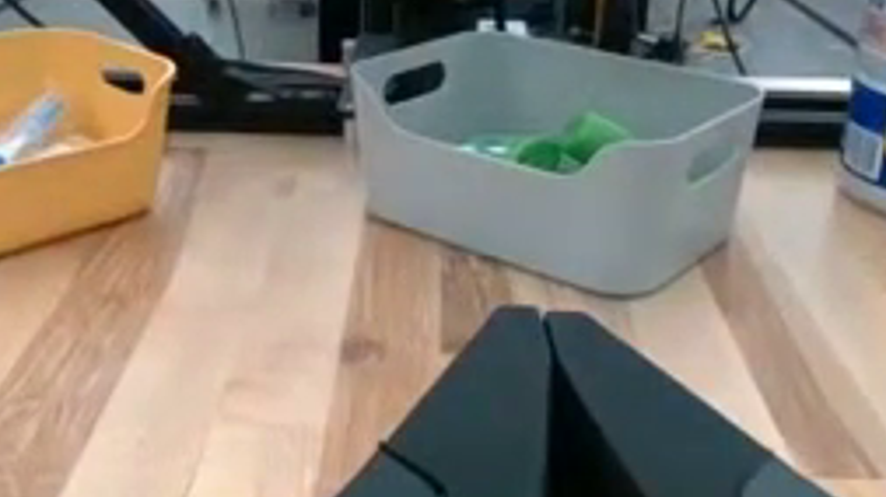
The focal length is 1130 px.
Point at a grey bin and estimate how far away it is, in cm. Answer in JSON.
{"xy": [611, 225], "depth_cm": 53.4}
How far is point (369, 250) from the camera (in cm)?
58.9
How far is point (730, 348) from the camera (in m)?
0.503
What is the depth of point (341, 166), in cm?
70.7
